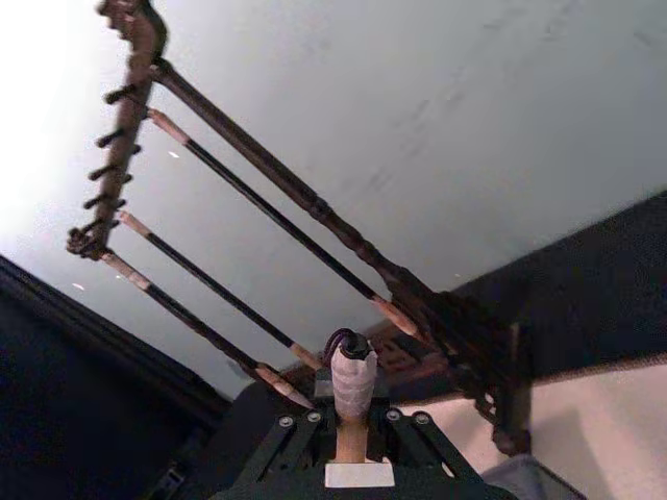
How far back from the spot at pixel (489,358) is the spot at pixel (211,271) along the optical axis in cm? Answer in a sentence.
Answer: The spot at pixel (211,271) is more remote from the camera than the spot at pixel (489,358) by 39.6 cm.
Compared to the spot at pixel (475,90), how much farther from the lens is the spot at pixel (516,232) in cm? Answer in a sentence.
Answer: Subtracting the depth of the spot at pixel (475,90) from that of the spot at pixel (516,232) gives 7.6 cm.
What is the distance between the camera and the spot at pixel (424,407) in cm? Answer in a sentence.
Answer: The distance between the lens and the spot at pixel (424,407) is 37.9 cm.
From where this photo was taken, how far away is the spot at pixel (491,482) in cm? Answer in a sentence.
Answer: The distance between the lens and the spot at pixel (491,482) is 21.2 cm.
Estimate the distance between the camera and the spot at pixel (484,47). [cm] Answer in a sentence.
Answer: Relative to the camera, the spot at pixel (484,47) sits at a depth of 30.5 cm.
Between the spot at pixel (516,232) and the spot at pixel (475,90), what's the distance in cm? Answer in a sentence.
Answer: A straight line from the spot at pixel (516,232) to the spot at pixel (475,90) would be 15.0 cm long.
